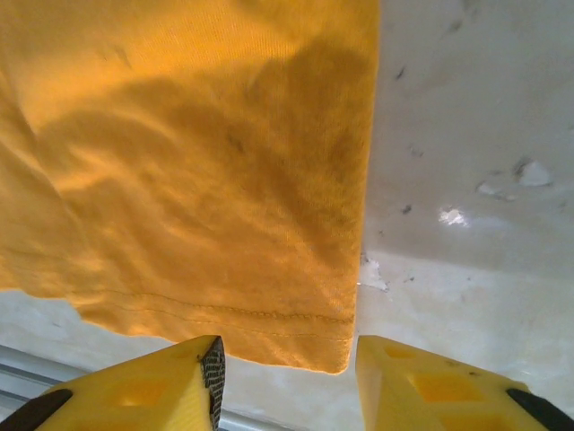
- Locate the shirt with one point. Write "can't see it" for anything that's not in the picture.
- 198,162
